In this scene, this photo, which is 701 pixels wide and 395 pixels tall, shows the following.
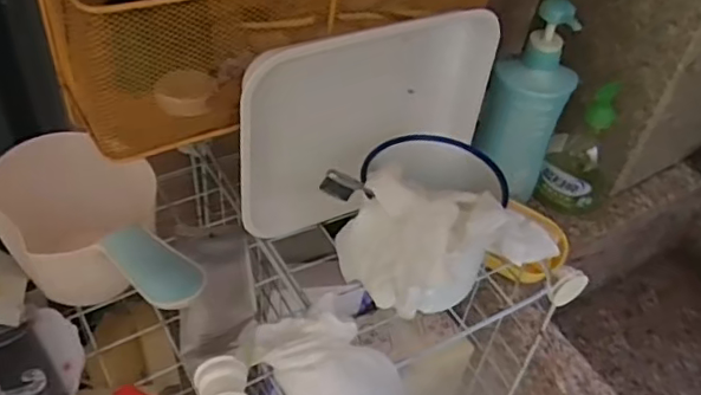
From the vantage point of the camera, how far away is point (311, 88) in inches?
19.77

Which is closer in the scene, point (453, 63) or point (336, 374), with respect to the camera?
point (336, 374)

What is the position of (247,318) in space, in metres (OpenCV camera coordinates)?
(-0.075, 0.089, 0.480)

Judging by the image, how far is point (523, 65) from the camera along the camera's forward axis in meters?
0.67

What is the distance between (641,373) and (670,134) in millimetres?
340

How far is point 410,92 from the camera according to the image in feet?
1.91

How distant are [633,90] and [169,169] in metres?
0.51

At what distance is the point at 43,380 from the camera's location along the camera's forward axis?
16.27 inches

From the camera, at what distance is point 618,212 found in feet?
2.65

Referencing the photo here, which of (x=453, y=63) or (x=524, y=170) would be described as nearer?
(x=453, y=63)

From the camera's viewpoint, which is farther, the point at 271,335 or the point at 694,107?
the point at 694,107

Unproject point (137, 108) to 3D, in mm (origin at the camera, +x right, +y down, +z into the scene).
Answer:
(-163, -68, 500)

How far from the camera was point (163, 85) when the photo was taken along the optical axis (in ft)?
1.64

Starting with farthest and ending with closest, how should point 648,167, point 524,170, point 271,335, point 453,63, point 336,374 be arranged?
point 648,167, point 524,170, point 453,63, point 271,335, point 336,374

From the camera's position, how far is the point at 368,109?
0.57 metres

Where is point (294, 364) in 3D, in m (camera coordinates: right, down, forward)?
(-0.038, 0.115, 0.450)

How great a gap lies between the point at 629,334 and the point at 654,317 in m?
0.05

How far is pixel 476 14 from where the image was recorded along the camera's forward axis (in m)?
0.53

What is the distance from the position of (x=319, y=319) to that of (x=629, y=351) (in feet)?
2.05

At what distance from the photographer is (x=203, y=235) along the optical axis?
54.9cm

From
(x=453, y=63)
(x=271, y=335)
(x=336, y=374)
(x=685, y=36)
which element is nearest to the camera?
(x=336, y=374)

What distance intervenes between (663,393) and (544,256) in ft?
1.49

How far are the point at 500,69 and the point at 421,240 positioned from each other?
0.33 m
